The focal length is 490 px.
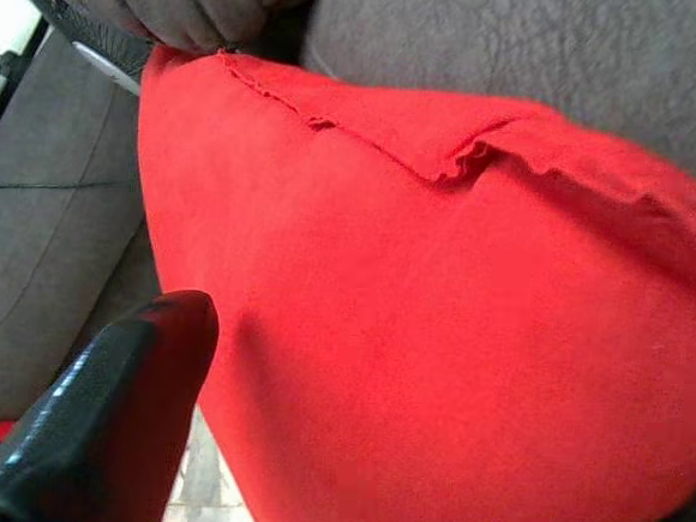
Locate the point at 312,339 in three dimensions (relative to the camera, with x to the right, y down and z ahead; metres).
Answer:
(-0.007, 0.015, 0.093)

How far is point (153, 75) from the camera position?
29.0 centimetres

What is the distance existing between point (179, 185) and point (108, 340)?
0.440ft

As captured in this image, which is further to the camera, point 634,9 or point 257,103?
point 257,103

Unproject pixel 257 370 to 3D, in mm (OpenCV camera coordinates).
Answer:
(-20, 24, 105)

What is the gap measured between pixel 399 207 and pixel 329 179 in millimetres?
21

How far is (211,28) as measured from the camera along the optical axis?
0.217m

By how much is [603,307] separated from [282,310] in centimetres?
6.0

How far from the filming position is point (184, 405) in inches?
3.15

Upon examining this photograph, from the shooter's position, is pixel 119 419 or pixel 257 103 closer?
pixel 119 419

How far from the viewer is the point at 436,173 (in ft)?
0.261

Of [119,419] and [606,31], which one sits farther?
[606,31]

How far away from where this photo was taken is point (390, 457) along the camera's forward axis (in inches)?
3.14

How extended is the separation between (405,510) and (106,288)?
943mm

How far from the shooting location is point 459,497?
71 millimetres

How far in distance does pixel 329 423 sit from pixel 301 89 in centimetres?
8.9

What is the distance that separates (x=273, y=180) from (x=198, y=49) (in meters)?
0.145

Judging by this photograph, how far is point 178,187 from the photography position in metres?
0.195

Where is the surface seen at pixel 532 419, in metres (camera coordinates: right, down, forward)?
(0.024, 0.021, 0.064)

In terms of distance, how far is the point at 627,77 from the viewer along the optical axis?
0.086 m

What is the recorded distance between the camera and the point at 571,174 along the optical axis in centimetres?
6.3

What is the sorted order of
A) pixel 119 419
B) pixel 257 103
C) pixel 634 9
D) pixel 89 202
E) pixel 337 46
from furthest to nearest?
pixel 89 202
pixel 337 46
pixel 257 103
pixel 634 9
pixel 119 419

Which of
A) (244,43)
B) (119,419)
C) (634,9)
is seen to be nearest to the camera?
(119,419)
